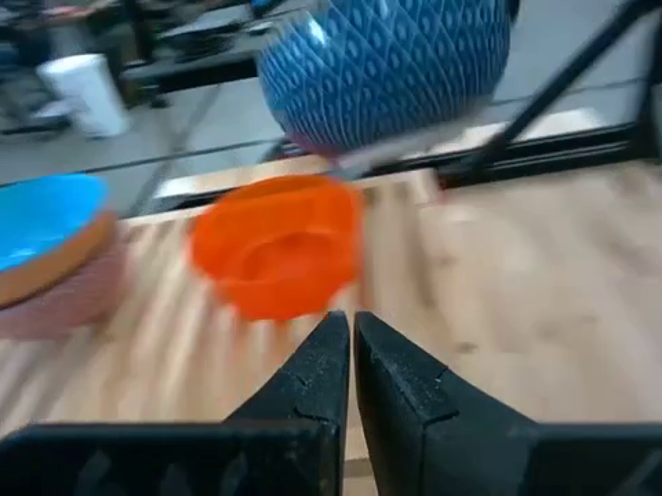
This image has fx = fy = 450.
With the orange lattice bowl @ (276, 234) as the reference, the blue-white bowl @ (378, 68) lies to the right in the picture.
For the blue-white bowl @ (378, 68) versus the orange lattice bowl @ (276, 234) in the camera frame, the vertical direction is up.
the depth move for the blue-white bowl @ (378, 68) to reach the orange lattice bowl @ (276, 234), relative to the camera, is farther
